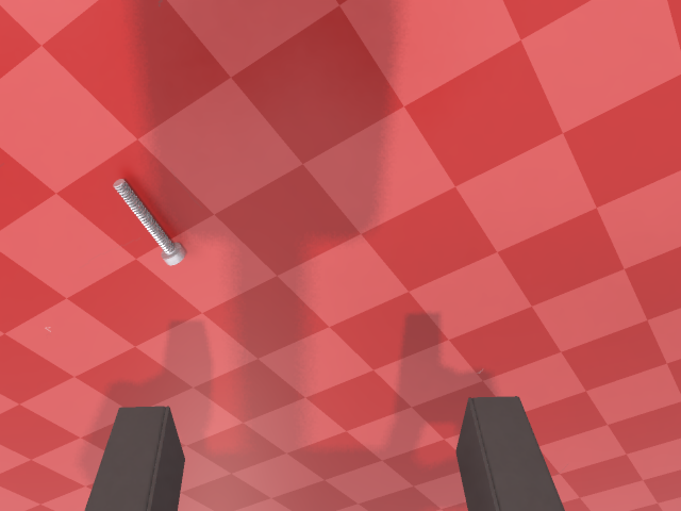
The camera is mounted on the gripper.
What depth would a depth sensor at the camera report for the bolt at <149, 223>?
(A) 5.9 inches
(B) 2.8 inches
(A) 5.9 inches
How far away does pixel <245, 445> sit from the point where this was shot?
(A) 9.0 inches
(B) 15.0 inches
(A) 9.0 inches
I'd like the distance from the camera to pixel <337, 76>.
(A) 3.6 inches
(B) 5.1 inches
(B) 5.1 inches
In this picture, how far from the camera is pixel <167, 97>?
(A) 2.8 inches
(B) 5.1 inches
(B) 5.1 inches
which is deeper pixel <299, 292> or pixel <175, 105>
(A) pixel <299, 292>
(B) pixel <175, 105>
(A) pixel <299, 292>
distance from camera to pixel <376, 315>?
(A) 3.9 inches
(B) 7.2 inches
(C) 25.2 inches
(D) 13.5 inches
(B) 7.2 inches
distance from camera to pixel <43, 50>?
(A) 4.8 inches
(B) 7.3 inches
(A) 4.8 inches
